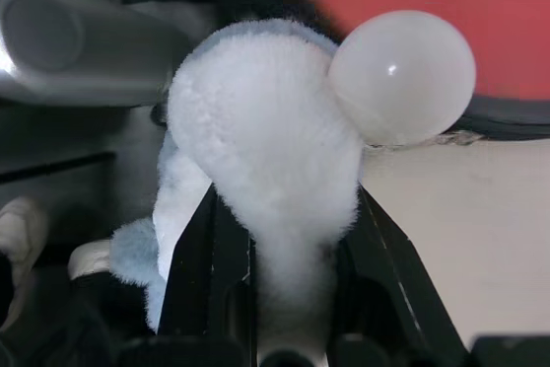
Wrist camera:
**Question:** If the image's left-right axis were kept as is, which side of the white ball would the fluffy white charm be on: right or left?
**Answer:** left

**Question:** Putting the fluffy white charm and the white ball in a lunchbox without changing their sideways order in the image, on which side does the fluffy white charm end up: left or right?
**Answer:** left

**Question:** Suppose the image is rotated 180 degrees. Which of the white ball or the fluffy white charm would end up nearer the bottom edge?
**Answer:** the white ball

